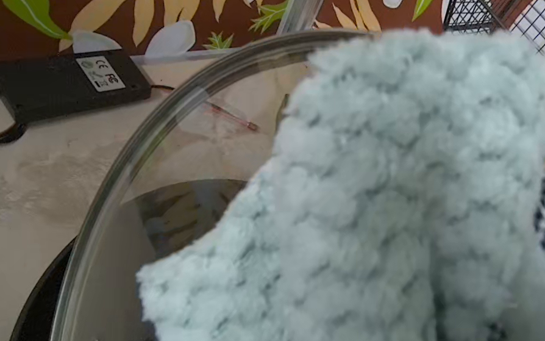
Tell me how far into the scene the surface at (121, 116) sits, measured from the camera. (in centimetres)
Roughly 55.7 centimetres
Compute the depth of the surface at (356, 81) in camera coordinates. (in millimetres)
Roughly 67 millimetres
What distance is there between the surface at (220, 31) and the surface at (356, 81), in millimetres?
Roughly 688 millimetres
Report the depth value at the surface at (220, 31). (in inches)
Roughly 28.3 inches
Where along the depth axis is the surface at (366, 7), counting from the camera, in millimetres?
Roughly 650 millimetres
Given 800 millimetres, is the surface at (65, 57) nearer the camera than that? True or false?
True
